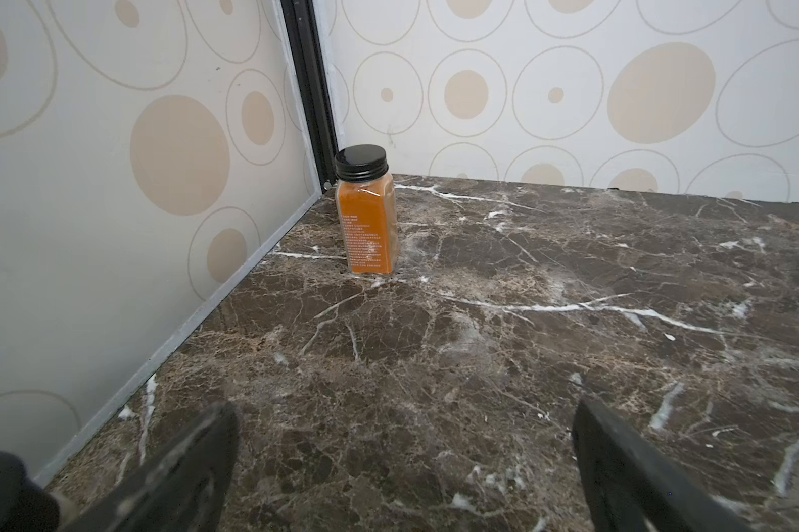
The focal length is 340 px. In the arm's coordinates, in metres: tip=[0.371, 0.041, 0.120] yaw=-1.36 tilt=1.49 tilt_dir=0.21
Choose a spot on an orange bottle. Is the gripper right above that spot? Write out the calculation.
Orange bottle: at (366, 185)
Spot straight below the gripper: below the image
Offset right in the image ≈ -0.031 m
Offset up in the image ≈ 0.195 m
Image right, in the arm's axes = (cos(yaw), sin(yaw)) = (cos(-1.36), sin(-1.36)) = (0.209, -0.978)
Image up, in the arm's axes = (-sin(yaw), cos(yaw)) = (0.978, 0.209)
Move = offset right * image right + offset up * image up = -0.031 * (0.209, -0.978) + 0.195 * (0.978, 0.209) = (0.184, 0.071) m
New position = tip + move = (0.371, 0.041) + (0.184, 0.071) = (0.555, 0.112) m
Distance to move = sqrt(0.184^2 + 0.071^2) = 0.197 m
Lined up (within 0.02 m)? 0.197 >= 0.02, so no
